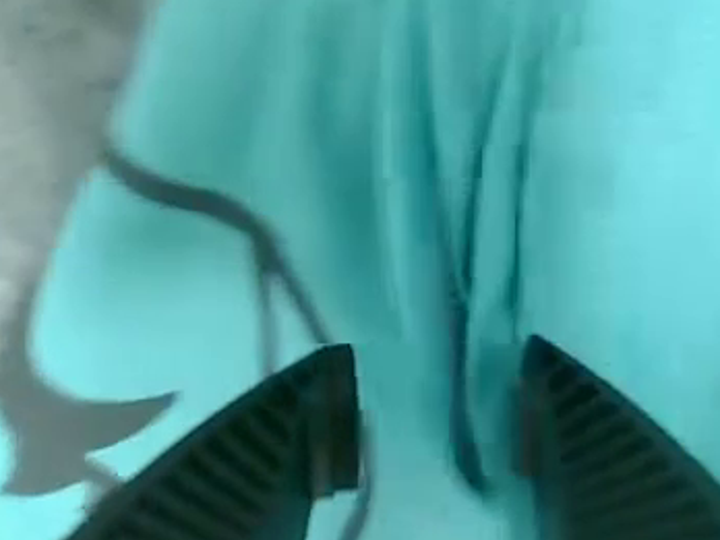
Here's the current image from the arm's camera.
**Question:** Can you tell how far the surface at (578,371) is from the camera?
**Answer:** 118 mm

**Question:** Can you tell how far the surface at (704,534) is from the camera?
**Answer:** 92 mm

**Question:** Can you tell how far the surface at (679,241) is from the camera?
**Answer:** 120 mm

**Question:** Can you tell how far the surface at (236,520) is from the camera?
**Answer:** 100 mm

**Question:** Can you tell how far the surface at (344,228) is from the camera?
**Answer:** 130 mm

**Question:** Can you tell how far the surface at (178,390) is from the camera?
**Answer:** 142 mm

